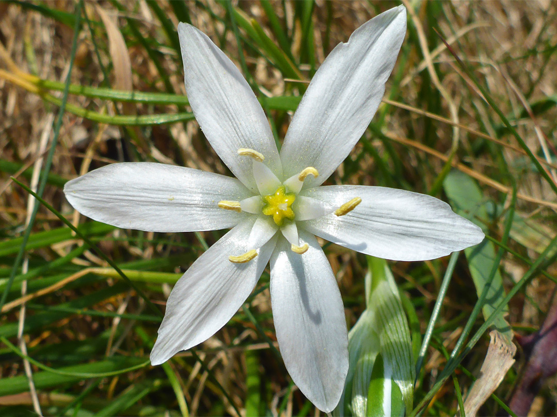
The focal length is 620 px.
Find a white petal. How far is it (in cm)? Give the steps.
Location: (156, 197)
Edges: (64, 190), (248, 195)
Span in pixels = √((248 - 64)² + (195 - 190)²) = 184 px
Actual span ≈ 1.7 cm
Depth = focal length · actual span / span in pixels = 620 · 1.7 / 184 = 5.7 cm
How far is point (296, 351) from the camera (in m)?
0.055
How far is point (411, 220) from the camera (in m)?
0.055
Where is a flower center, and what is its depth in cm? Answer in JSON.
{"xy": [279, 205], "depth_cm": 6.0}
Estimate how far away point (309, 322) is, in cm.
5.6
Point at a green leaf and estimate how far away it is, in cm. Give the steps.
Location: (481, 252)
Edges: (456, 171), (509, 339)
Span in pixels = √((509 - 456)² + (339 - 171)²) = 176 px
Actual span ≈ 1.9 cm
Depth = focal length · actual span / span in pixels = 620 · 1.9 / 176 = 6.7 cm
